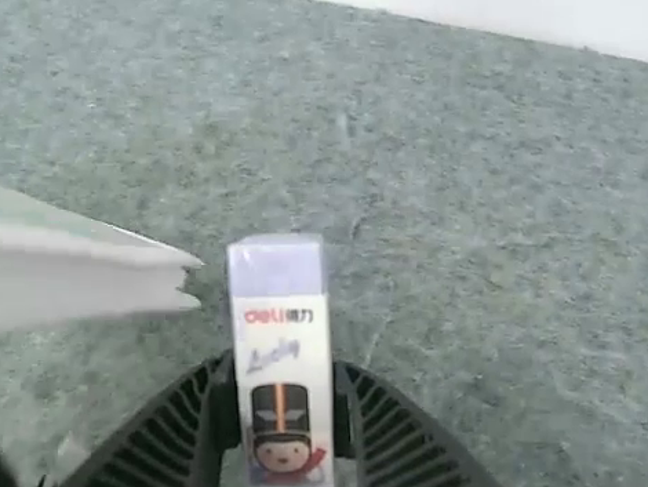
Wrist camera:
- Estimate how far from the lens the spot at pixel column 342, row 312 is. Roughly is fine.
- 26cm.
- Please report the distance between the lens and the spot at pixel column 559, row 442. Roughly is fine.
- About 22cm from the camera.
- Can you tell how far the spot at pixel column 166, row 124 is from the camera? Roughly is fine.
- Around 35cm.
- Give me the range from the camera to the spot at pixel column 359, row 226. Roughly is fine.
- Around 29cm.
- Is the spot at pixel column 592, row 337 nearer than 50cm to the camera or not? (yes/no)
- Yes.
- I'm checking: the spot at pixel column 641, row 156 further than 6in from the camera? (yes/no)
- Yes.
